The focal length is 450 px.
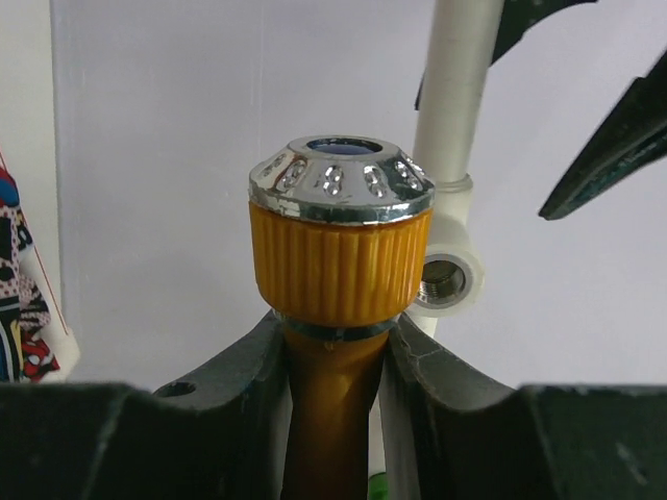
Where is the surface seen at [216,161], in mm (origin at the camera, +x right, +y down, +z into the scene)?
(-146, -110, 566)

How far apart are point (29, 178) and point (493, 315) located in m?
0.57

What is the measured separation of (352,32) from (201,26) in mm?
181

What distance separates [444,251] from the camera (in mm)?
184

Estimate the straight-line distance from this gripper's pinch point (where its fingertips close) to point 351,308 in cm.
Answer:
5.8

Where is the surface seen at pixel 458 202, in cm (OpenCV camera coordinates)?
(5.5, -2.1, 19.8)

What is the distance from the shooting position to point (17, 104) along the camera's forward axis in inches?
18.32

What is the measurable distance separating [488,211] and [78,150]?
522mm

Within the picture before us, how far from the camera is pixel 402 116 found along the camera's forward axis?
55.7 cm

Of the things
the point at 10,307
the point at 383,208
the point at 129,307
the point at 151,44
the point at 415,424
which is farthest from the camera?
the point at 129,307

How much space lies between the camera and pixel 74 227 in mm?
579

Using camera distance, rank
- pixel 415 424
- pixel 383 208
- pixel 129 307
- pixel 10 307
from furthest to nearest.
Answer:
pixel 129 307 → pixel 10 307 → pixel 383 208 → pixel 415 424

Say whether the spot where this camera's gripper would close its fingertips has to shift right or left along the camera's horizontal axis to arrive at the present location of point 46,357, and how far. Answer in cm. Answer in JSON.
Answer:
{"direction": "left", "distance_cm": 29.3}

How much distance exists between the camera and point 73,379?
61.0 centimetres

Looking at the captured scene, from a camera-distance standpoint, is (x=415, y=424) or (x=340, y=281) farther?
(x=340, y=281)

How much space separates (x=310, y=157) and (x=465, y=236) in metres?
0.12

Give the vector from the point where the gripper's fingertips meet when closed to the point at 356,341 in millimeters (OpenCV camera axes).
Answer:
(4, 2, -52)

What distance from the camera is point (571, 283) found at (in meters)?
0.59

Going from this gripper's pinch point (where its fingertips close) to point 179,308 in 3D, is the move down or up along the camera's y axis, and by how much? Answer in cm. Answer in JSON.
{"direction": "down", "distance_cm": 6.0}

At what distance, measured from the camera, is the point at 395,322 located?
10.5 cm

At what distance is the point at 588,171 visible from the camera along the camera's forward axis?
0.536ft

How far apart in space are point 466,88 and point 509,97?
431mm

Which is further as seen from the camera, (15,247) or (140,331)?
(140,331)

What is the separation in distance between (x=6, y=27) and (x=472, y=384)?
56.4 centimetres

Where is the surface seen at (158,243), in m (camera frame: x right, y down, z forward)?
(-0.224, -0.009, 0.583)

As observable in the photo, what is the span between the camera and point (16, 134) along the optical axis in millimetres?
464
